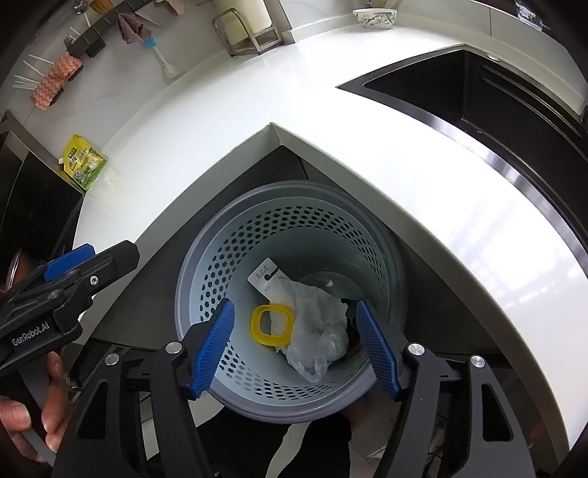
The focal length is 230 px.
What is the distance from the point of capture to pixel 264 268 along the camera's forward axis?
15.10 inches

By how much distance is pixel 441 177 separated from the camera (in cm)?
13.4

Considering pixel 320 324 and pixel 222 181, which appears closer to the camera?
pixel 222 181

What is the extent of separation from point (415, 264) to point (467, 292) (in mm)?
72

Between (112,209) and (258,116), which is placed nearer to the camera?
(258,116)

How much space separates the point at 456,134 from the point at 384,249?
0.429ft

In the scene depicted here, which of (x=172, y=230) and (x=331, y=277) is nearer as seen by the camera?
(x=172, y=230)

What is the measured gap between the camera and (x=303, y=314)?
0.358m

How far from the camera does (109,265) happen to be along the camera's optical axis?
92mm

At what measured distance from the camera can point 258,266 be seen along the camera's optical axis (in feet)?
1.247

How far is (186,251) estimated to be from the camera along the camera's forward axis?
297 mm

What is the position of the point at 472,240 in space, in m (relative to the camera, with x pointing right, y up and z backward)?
(0.112, 0.007, -0.110)

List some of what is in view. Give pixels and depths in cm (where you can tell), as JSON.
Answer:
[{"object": "crumpled clear plastic bag", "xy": [319, 324]}, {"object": "white paper tag", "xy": [265, 279], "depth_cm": 38.4}, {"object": "grey perforated trash basket", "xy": [206, 253], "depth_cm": 29.1}, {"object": "yellow ring-shaped lid", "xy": [271, 325]}, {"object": "dark sink", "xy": [477, 96]}, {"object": "bowl", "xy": [375, 17]}]

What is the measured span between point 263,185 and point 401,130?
17.4 centimetres

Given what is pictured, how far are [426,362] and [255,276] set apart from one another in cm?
33.5

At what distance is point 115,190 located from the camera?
1.095 ft

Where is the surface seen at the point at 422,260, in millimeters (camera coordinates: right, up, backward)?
(111, -9, -175)

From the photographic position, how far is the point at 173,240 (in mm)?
269
